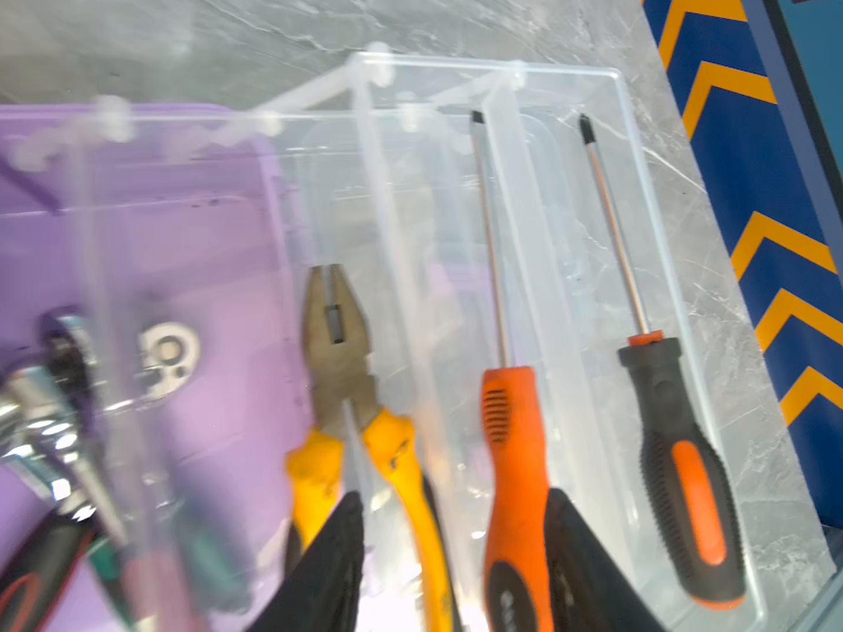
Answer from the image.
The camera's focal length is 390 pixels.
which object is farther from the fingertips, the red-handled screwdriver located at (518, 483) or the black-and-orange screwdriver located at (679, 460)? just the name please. black-and-orange screwdriver
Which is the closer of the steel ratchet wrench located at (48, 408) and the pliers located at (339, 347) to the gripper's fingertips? pliers
